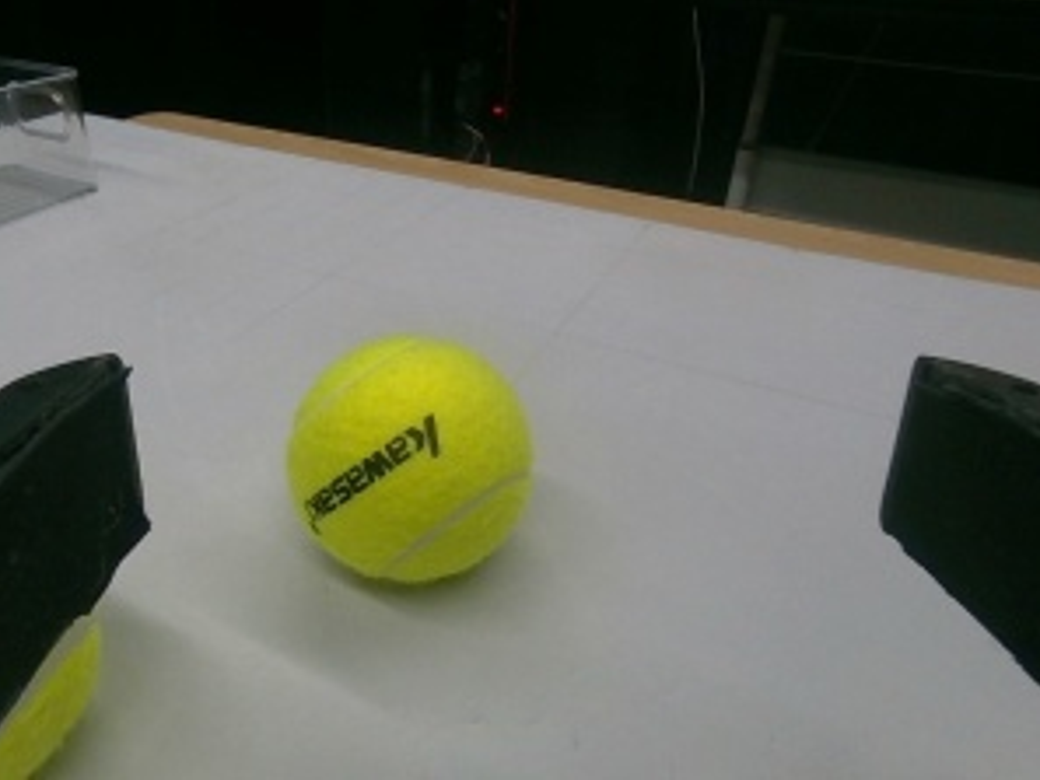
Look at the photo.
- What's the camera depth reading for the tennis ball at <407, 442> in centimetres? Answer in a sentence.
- I'd estimate 17.7 cm.
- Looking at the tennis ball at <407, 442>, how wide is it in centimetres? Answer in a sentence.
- I'd estimate 6.1 cm.
